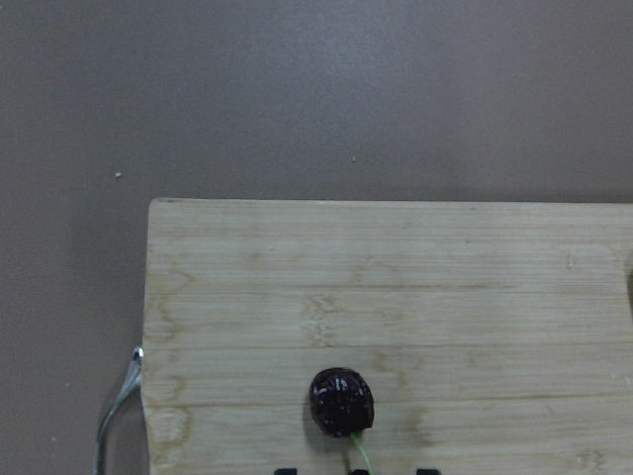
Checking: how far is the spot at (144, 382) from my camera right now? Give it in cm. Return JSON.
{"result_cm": 18.8}
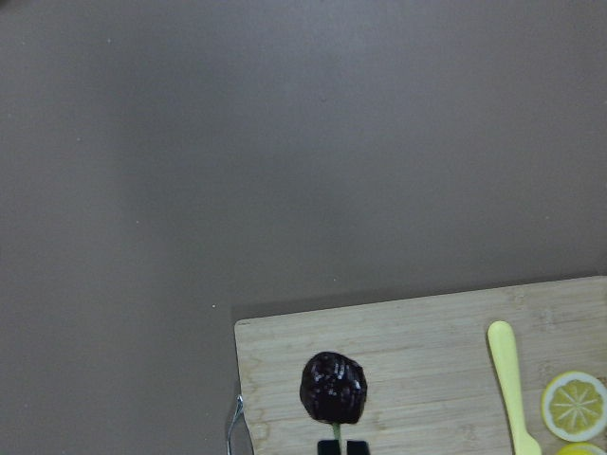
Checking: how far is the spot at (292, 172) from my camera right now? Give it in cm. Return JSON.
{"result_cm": 39.8}
